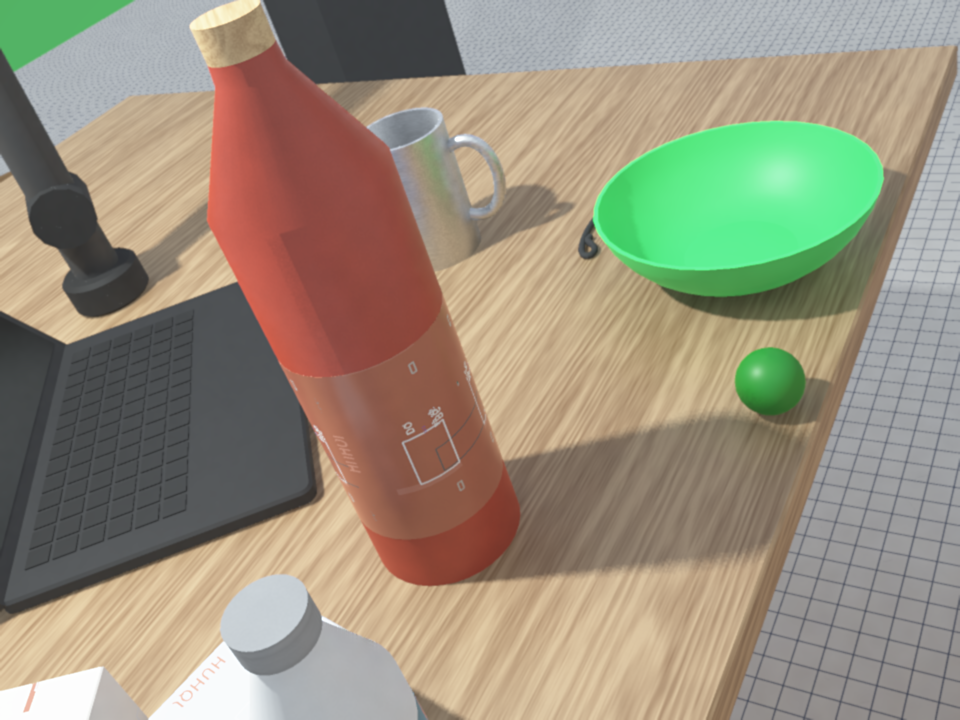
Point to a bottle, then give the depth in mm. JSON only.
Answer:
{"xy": [351, 307], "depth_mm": 424}

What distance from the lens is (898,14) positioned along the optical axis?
265.1 centimetres

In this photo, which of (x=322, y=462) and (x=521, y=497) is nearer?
(x=521, y=497)

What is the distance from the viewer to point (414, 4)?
195.1cm

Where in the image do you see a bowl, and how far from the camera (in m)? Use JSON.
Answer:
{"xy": [739, 206], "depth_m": 0.738}

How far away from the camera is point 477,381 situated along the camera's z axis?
670mm

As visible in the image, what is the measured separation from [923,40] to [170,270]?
7.369ft

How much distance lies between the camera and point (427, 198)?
2.505 feet

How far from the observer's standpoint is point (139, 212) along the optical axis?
1.085 meters

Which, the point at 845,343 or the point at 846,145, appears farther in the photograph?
the point at 846,145

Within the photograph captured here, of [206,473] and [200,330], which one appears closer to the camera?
[206,473]

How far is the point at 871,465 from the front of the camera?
145.5 centimetres

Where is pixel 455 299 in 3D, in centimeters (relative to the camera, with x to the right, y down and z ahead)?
(-1.9, -4.8, 76.1)

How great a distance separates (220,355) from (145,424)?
0.084 meters

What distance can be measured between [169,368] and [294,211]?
0.423 m

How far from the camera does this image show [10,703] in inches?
18.27

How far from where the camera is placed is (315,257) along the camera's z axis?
1.334 feet

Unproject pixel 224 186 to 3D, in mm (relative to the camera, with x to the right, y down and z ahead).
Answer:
(-108, -73, 405)

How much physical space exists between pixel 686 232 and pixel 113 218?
68.0 cm
